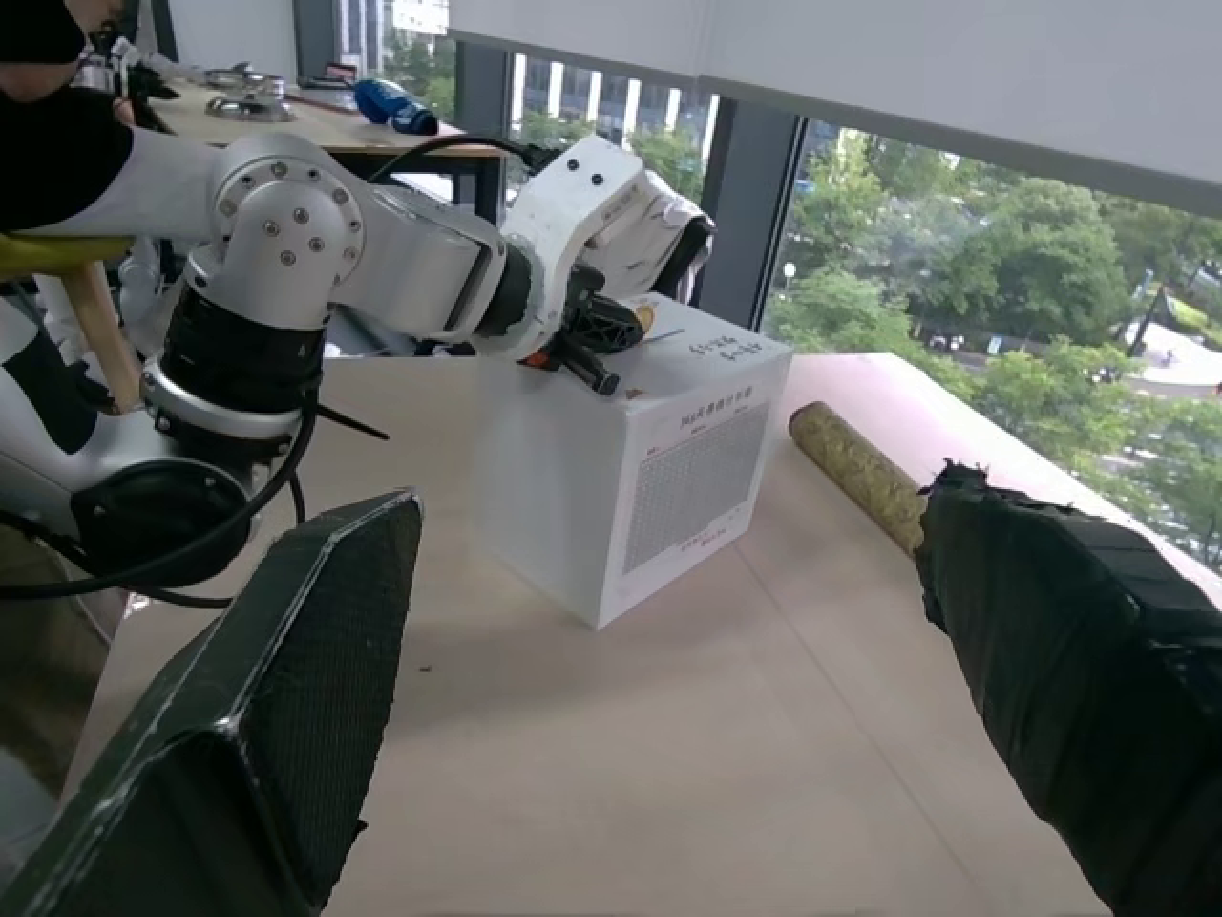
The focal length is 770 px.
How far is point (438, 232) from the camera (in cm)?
29.7
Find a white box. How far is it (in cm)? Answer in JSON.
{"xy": [608, 495], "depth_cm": 39.6}
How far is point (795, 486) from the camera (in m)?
0.607
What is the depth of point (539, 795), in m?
0.350
